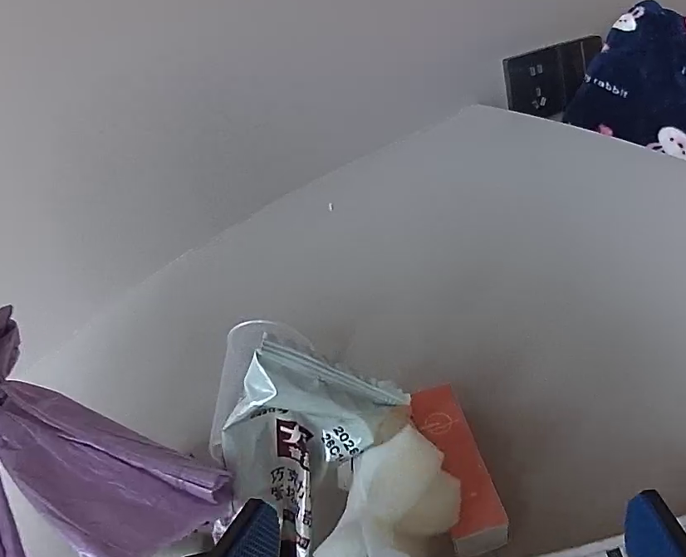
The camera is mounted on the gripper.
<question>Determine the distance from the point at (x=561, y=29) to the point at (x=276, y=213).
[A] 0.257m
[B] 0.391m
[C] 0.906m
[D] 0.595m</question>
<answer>B</answer>
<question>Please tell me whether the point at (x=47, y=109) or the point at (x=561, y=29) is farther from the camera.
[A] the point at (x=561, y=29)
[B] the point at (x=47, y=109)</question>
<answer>A</answer>
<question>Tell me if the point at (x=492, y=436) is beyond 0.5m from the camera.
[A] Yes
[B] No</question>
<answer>B</answer>
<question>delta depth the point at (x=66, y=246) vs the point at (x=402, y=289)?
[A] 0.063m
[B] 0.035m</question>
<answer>A</answer>
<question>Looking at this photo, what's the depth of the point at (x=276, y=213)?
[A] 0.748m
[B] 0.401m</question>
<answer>B</answer>
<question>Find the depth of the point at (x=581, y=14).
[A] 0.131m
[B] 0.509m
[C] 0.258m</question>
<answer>B</answer>
